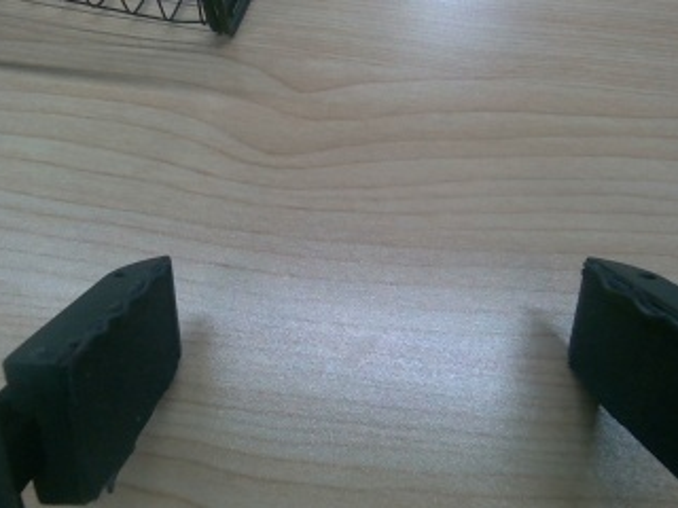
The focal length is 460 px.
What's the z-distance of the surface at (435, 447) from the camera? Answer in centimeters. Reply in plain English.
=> Roughly 9.2 cm.
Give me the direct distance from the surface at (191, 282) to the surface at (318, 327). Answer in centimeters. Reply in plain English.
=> Estimated: 3.2 cm.
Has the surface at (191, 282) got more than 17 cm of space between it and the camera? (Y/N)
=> N
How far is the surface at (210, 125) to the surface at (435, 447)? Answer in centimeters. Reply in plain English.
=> Around 10.2 cm.
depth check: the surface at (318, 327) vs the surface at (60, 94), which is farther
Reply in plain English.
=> The surface at (60, 94) sits farther back.
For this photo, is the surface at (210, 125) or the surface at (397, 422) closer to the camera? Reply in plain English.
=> The surface at (397, 422) is nearer the lens.
